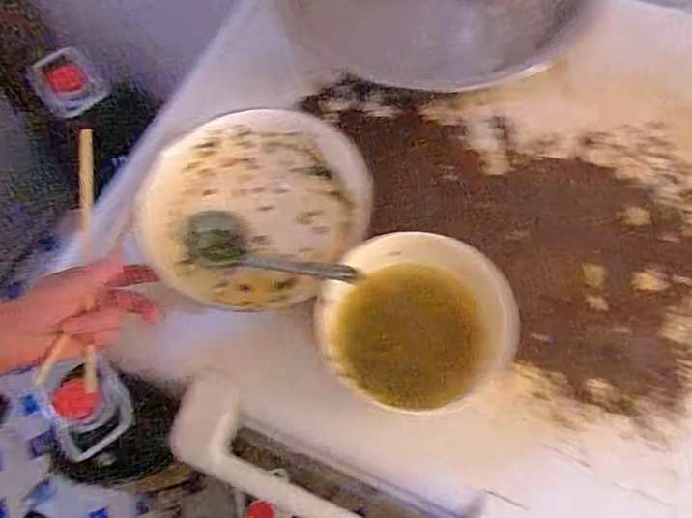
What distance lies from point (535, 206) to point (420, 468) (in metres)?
0.282

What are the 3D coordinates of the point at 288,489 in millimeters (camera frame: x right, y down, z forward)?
(-51, 204, 483)

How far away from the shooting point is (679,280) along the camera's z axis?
52.6cm

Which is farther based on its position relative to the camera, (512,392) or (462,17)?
(462,17)

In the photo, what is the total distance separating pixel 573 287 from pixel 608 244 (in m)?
0.062

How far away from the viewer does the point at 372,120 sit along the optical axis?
2.020 feet

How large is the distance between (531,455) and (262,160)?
0.373m

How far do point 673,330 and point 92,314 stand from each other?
0.513 m

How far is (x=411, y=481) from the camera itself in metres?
0.469

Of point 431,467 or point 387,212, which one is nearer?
point 431,467

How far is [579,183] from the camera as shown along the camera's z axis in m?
0.570

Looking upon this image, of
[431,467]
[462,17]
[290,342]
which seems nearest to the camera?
[431,467]

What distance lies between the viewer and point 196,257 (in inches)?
20.66

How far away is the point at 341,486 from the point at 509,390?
17.1 centimetres

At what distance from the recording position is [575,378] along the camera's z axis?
49.0 cm

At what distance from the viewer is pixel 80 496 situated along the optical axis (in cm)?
113.5

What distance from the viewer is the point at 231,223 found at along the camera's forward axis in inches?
21.83

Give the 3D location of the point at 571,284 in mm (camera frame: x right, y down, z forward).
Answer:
(216, 24, 522)

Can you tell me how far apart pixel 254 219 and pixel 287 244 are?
1.81 inches

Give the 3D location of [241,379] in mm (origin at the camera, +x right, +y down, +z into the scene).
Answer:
(-97, 111, 505)

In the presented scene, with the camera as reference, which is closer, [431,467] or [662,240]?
[431,467]

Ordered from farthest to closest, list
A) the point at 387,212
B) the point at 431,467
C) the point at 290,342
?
the point at 387,212 → the point at 290,342 → the point at 431,467

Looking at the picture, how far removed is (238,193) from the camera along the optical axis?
0.569 m
